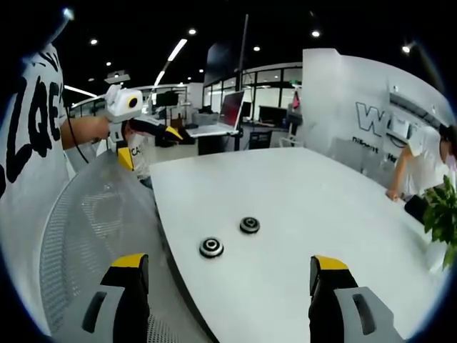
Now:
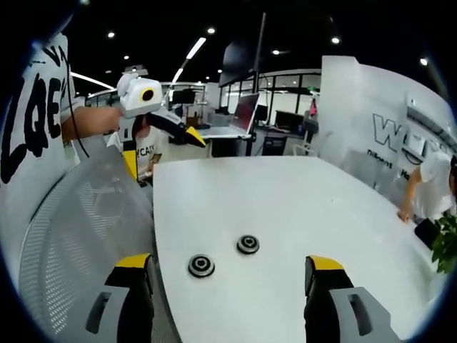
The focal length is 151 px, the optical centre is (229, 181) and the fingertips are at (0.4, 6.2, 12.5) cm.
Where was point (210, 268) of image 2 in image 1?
[219, 248]
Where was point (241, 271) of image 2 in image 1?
[247, 249]
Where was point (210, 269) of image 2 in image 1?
[220, 249]
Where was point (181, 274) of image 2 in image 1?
[193, 256]
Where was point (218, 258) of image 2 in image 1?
[225, 239]
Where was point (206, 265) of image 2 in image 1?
[215, 246]
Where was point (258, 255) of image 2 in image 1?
[259, 234]
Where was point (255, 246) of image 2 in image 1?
[256, 225]
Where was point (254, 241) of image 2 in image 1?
[255, 222]
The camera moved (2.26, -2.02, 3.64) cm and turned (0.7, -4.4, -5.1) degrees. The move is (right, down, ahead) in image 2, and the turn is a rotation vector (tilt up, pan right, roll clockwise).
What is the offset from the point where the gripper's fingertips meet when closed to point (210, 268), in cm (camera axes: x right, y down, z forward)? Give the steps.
Same point in image 1: (219, 248)
Lens distortion: too large to triangulate
Depth ~ 21.3 cm
Right of the camera ~ -3.2 cm
Down from the camera ~ 14.0 cm
From the fingertips = (right, down, depth) - fingertips = (-3.2, 14.0, 21.3) - (0.4, 6.2, 12.5) = (-3.6, 7.8, 8.8) cm
If I closed now, would that point be between the fingertips? no
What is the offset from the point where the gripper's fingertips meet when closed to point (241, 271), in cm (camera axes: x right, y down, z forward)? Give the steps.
Same point in image 1: (247, 249)
Lens distortion: too large to triangulate
Depth ~ 22.8 cm
Right of the camera ~ 2.0 cm
Down from the camera ~ 15.4 cm
From the fingertips = (right, down, depth) - fingertips = (2.0, 15.4, 22.8) - (0.4, 6.2, 12.5) = (1.6, 9.2, 10.3) cm
If I closed now, would that point be between the fingertips? no
